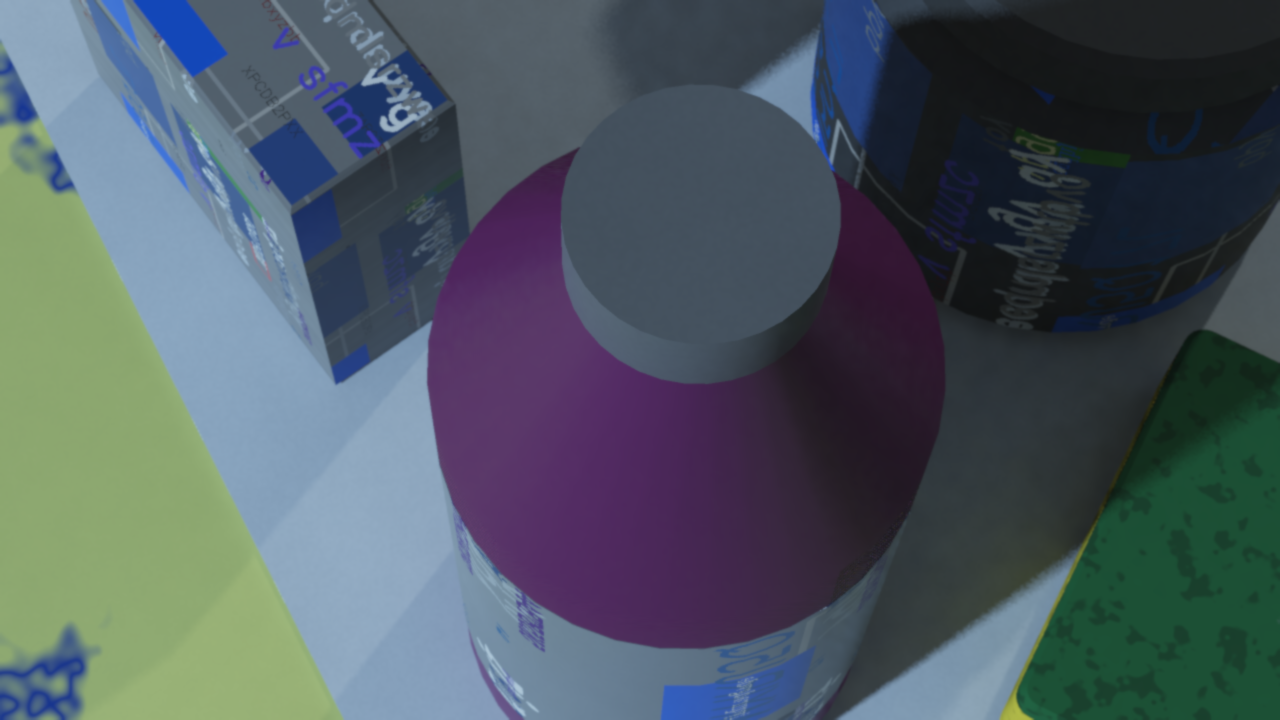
> i need the depth for the bottle located at 680,418
Use millimeters. A rough figure will do.
321 millimetres.
> Which is farther out, the spot at 879,641 or the spot at 626,581?
The spot at 879,641.
> Tell which is farther away: the spot at 764,515 or the spot at 988,209.
The spot at 988,209.
> Which has the larger distance to the camera, the spot at 898,476 or the spot at 1231,347?
The spot at 1231,347.
